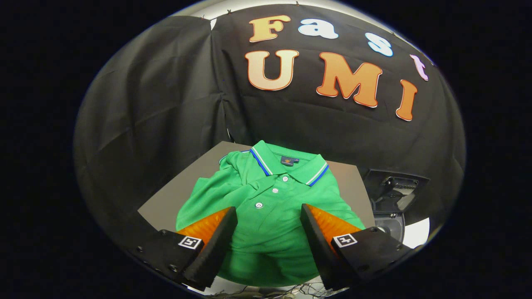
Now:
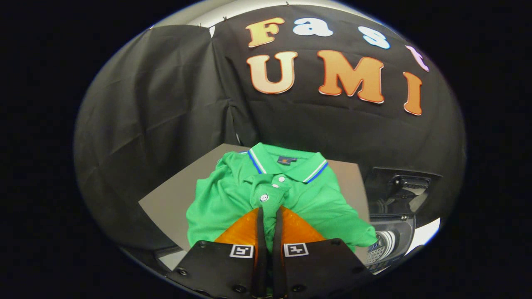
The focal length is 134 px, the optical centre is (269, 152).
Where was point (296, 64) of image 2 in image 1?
[296, 63]
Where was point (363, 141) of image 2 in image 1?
[354, 142]
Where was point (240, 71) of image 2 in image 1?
[237, 65]
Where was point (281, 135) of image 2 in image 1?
[272, 132]
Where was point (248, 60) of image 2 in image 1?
[247, 55]
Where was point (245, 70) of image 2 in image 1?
[242, 65]
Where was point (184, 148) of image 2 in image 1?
[174, 144]
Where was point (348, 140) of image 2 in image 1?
[340, 141]
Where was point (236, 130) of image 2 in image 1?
[227, 125]
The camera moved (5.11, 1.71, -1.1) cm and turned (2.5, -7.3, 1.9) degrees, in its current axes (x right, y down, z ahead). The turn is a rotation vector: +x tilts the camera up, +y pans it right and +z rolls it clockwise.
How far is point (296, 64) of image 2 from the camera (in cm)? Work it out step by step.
In image 1: (296, 63)
Lens distortion: too large to triangulate
Estimated depth: about 57.9 cm
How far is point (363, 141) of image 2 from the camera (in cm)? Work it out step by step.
In image 1: (354, 142)
Lens distortion: too large to triangulate
Estimated depth: about 66.9 cm
